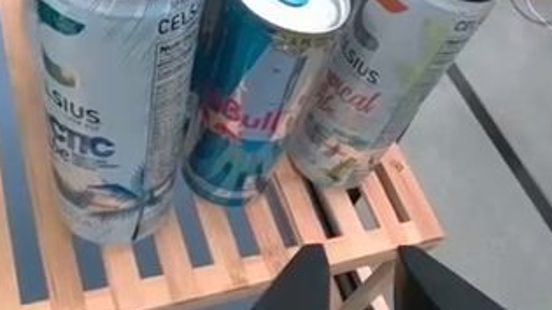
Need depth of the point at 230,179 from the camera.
0.304 metres
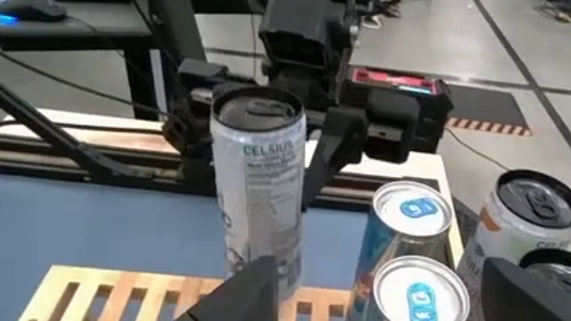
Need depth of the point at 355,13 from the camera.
0.346 metres
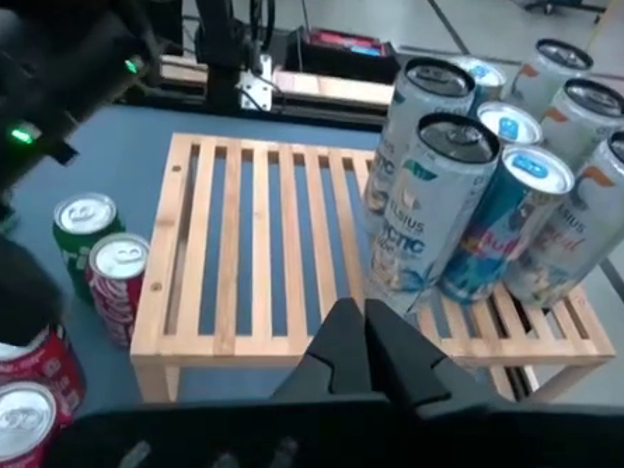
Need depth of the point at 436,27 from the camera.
3.377 metres
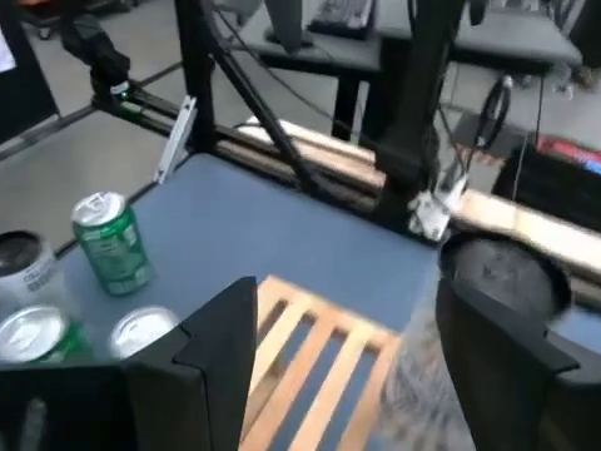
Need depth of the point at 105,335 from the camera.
0.476 metres
